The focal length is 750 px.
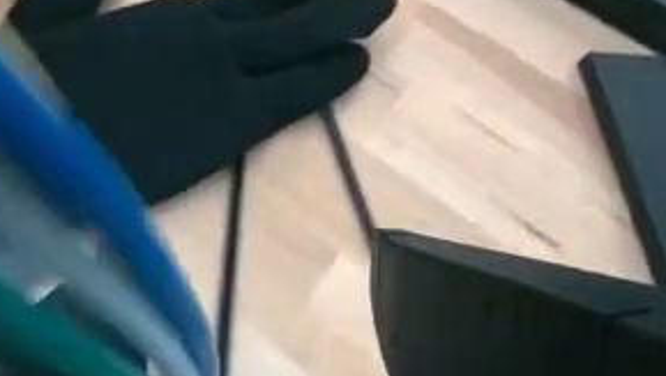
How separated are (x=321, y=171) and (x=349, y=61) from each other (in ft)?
0.156

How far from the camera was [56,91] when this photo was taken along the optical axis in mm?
258

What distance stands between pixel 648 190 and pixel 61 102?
23.1 cm

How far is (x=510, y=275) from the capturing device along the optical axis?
78mm

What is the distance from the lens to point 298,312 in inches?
10.46

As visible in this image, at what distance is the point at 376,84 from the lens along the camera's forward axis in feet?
1.054

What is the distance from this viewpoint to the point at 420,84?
12.87 inches

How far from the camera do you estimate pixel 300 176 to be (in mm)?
291

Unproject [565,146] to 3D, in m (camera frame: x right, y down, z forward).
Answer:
(0.094, -0.018, 0.331)

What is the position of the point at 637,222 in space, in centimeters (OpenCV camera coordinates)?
(11.6, 1.3, 32.0)

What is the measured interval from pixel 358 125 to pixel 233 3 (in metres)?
0.071

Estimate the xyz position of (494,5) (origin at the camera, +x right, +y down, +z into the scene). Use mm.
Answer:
(73, -85, 360)

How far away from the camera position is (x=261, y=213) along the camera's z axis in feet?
0.917

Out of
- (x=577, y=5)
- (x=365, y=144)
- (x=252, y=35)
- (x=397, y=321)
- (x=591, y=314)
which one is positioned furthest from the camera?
(x=577, y=5)

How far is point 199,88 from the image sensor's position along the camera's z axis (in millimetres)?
274

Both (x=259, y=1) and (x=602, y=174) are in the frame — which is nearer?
(x=259, y=1)

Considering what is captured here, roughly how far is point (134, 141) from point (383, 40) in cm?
12.6

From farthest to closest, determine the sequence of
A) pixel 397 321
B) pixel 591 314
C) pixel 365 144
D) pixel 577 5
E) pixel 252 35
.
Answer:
pixel 577 5, pixel 365 144, pixel 252 35, pixel 397 321, pixel 591 314

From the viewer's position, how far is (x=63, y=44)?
10.32 inches

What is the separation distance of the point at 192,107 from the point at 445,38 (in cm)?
12.9

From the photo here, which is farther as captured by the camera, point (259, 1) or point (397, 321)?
point (259, 1)

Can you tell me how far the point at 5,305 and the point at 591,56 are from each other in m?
0.329
